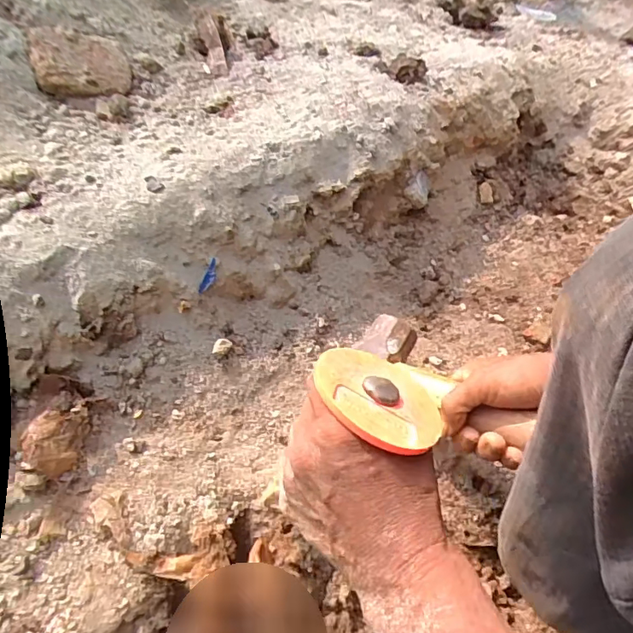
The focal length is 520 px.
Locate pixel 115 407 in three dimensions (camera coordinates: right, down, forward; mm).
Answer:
(-178, 80, 458)

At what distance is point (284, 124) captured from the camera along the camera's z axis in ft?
1.964

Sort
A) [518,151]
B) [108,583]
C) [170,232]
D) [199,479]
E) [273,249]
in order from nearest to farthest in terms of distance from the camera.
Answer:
[108,583] < [199,479] < [170,232] < [273,249] < [518,151]

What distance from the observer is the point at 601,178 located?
2.807 feet

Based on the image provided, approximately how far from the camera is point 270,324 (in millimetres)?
561

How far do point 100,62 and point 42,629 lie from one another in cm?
58.8

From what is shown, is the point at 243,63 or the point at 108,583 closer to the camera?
the point at 108,583

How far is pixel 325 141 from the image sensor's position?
1.941ft

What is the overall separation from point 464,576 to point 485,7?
107.0cm

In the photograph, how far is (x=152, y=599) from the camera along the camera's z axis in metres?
0.389

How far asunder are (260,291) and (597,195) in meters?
0.615

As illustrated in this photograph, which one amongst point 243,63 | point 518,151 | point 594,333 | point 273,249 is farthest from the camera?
point 518,151

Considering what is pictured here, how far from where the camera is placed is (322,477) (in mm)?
263

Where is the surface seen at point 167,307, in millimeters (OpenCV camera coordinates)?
(-143, -9, 496)

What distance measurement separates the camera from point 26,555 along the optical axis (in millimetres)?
377

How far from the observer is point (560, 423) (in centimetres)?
25.2

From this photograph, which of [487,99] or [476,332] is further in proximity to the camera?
[487,99]

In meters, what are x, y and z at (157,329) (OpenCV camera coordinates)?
(-0.151, 0.013, 0.490)

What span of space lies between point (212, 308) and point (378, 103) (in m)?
0.346

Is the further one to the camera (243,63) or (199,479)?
(243,63)

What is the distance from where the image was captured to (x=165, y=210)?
0.495 meters

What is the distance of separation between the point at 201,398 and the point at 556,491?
1.040 ft

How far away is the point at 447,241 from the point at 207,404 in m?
0.413
